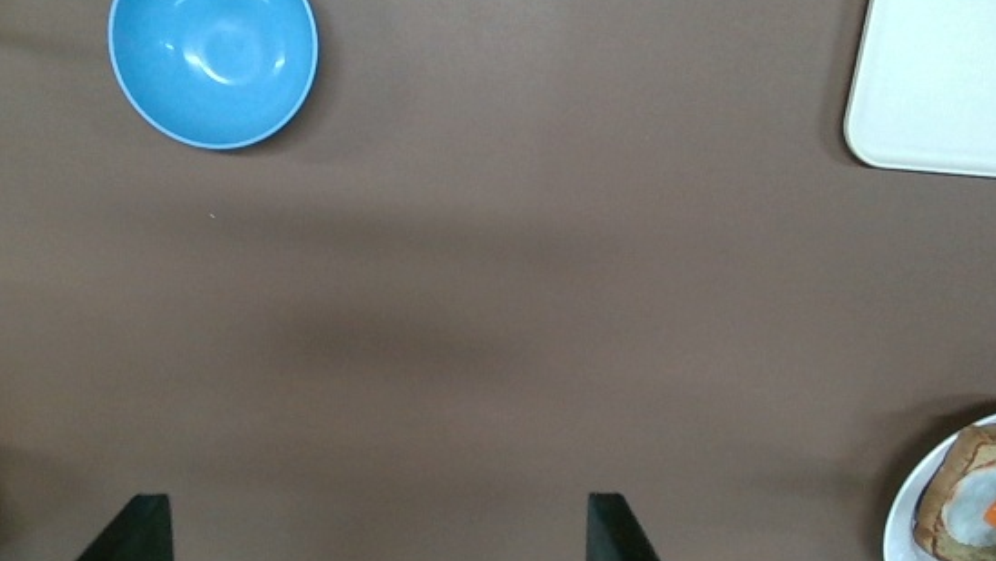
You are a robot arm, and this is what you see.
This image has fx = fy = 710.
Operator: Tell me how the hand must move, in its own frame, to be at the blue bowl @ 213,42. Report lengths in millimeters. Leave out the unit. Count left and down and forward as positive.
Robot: [141, -173, 346]
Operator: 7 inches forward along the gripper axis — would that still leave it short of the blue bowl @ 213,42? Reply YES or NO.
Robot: YES.
